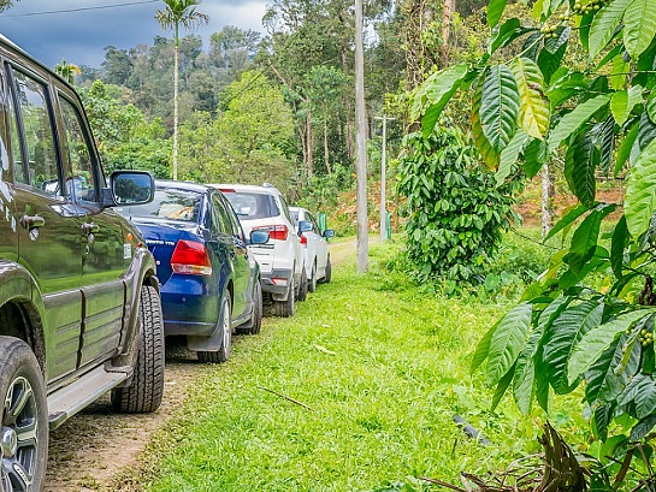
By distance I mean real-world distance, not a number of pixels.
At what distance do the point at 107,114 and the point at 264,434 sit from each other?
37.6 meters

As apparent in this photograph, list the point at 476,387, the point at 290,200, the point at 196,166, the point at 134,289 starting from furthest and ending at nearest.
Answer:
the point at 290,200
the point at 196,166
the point at 476,387
the point at 134,289

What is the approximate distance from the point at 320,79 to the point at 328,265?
1389 inches

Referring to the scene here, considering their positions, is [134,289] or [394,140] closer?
[134,289]

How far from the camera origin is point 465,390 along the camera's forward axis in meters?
6.24

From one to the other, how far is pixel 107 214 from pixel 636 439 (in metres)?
3.56

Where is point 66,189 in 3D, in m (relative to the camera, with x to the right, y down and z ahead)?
(-1.45, -0.31, 4.27)

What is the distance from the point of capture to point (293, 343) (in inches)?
342

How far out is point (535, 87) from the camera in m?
1.53

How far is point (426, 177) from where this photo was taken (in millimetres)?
13702

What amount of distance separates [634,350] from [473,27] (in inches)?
1206

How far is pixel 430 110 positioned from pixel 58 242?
264 centimetres

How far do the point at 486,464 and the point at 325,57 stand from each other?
5009 centimetres

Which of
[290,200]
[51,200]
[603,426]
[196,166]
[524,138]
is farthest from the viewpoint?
[290,200]

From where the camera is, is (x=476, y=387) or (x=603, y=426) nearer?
(x=603, y=426)

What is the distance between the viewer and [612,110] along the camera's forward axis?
1.53 meters

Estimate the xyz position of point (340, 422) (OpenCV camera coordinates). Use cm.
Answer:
(8, 124, 536)

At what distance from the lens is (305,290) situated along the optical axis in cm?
1369

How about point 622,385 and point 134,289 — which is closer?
point 622,385

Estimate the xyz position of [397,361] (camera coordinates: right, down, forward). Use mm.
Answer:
(697, 1153, 7666)

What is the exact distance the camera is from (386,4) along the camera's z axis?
161 feet

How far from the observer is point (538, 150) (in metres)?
1.77

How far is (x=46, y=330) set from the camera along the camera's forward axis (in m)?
3.49
